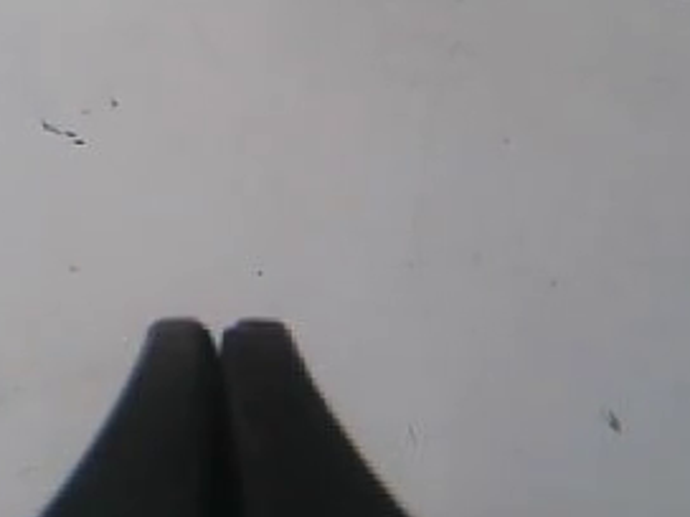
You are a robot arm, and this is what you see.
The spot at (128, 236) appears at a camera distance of 29.0cm.
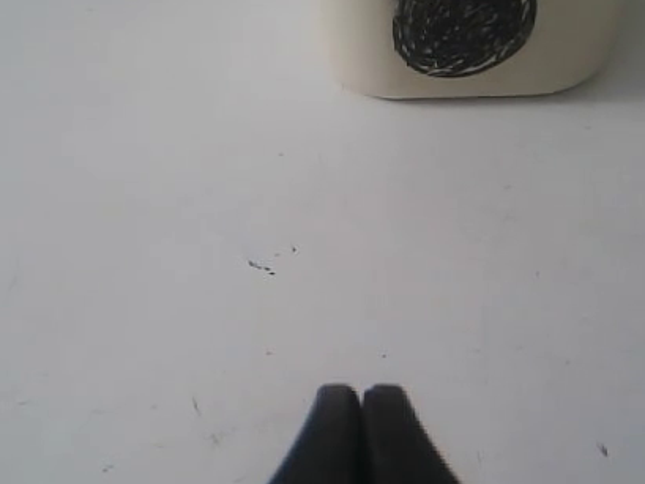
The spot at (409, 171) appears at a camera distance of 36.2cm.
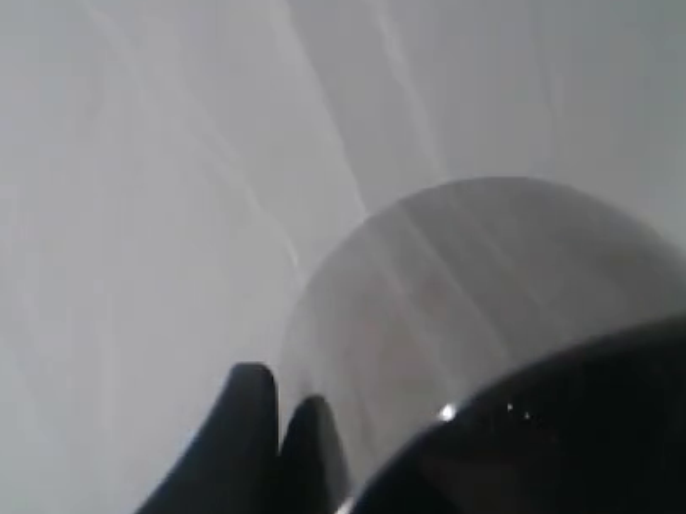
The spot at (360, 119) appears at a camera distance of 42.0cm.
